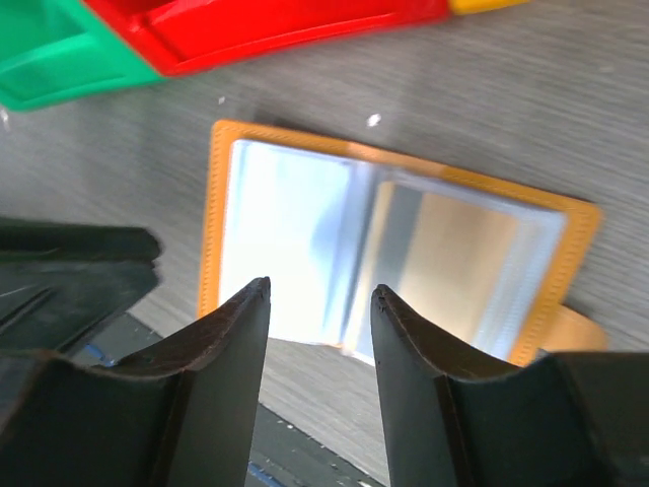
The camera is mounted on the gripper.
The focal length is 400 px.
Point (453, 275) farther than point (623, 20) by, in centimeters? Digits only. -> 3.8
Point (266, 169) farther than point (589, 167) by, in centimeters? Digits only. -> 3.1
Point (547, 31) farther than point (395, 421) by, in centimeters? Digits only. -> 3.7
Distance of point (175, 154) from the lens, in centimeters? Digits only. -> 22.1
